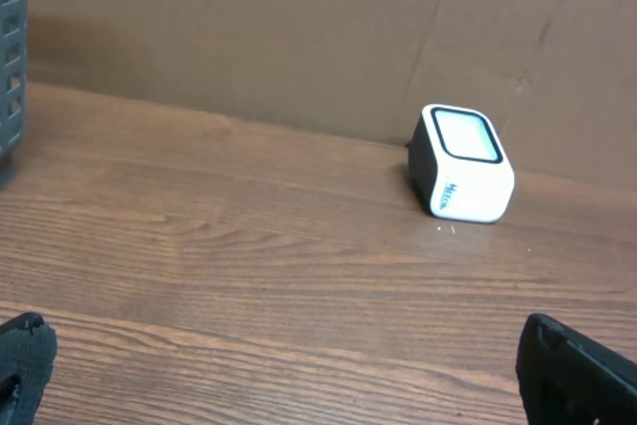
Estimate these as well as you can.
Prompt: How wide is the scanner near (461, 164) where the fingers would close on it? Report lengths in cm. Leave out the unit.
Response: 11.4

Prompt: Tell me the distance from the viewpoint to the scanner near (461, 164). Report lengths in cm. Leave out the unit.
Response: 46.1

